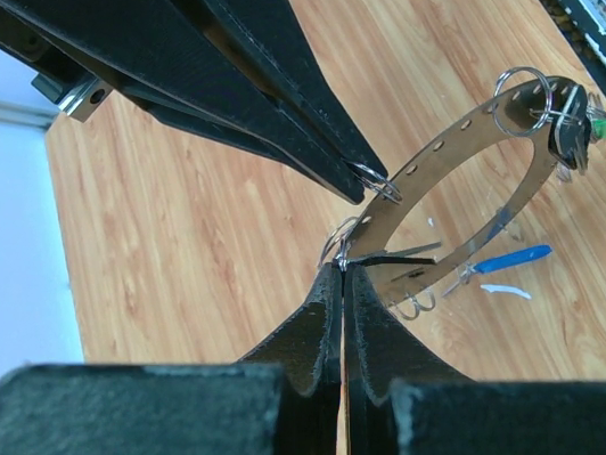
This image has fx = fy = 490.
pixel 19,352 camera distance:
0.70 meters
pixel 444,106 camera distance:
0.35 meters
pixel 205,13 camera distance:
0.11 meters
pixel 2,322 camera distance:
0.71 meters
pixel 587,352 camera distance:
0.28 meters
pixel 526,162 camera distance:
0.30 meters
